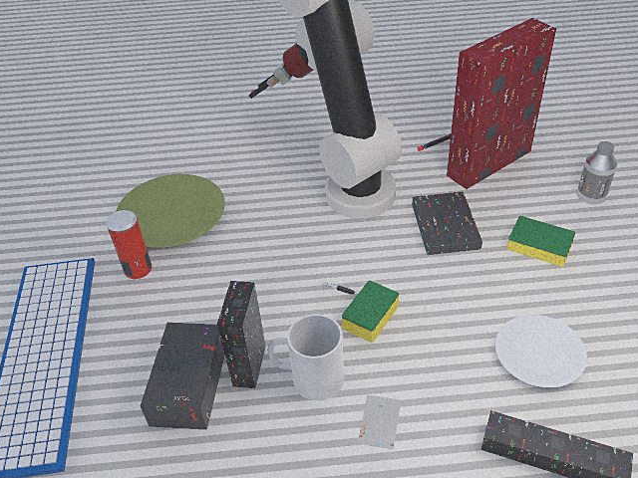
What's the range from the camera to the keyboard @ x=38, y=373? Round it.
~112 cm
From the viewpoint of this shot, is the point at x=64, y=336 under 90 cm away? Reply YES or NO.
NO
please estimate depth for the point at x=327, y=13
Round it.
~117 cm
